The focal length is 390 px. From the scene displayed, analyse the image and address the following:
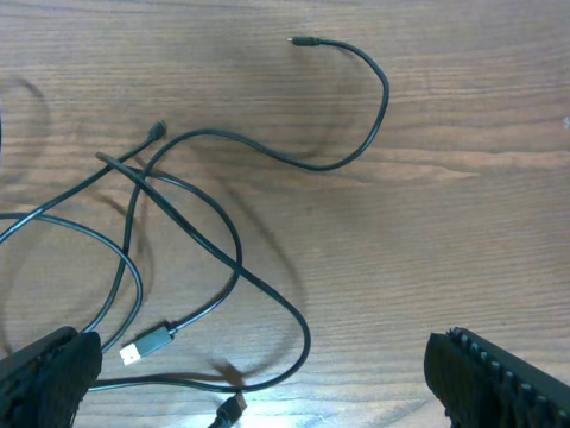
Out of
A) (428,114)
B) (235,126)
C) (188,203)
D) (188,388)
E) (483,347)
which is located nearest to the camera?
(483,347)

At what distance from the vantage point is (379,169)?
35.0 centimetres

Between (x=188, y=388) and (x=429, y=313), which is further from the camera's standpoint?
(x=429, y=313)

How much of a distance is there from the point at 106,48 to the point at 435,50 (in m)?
0.316

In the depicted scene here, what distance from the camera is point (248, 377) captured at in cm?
29.9

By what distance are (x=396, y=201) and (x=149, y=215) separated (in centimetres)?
21.4

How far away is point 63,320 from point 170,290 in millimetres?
85

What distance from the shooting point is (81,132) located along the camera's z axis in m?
0.328

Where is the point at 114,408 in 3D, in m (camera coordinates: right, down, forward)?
(-0.129, 0.147, 0.282)

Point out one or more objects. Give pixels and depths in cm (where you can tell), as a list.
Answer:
- black cables (181, 214)
- USB plug (146, 348): 28.9 cm

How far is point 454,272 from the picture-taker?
0.336 metres

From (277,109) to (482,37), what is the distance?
8.87 inches

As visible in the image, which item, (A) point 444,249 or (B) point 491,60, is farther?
(B) point 491,60

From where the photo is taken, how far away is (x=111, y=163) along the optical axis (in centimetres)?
32.1

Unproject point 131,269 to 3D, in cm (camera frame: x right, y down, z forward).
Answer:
(-12.0, 4.3, 29.5)

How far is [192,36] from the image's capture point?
14.23 inches

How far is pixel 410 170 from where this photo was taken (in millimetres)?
353

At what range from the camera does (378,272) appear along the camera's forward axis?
1.078ft
